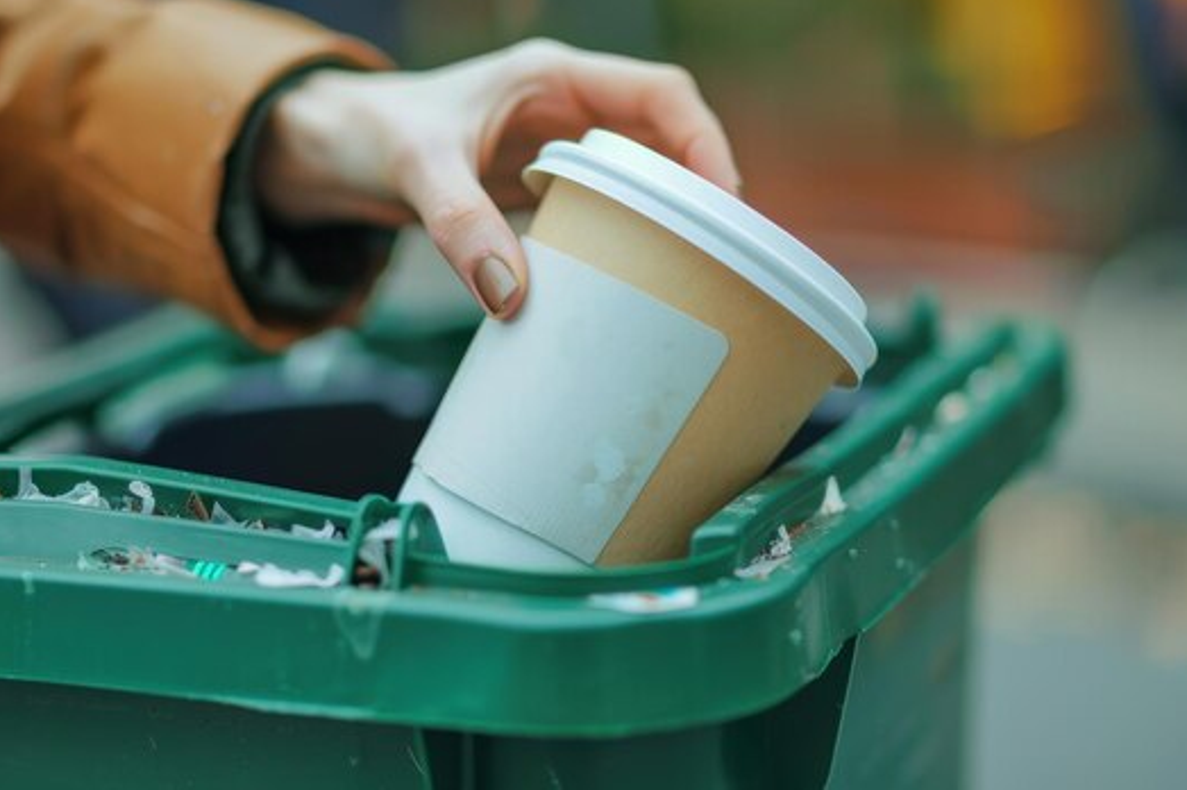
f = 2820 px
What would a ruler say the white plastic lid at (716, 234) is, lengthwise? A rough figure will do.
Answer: approximately 9 cm
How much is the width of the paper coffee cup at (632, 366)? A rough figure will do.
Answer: approximately 8 cm
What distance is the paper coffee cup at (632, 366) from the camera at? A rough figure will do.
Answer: approximately 65 cm
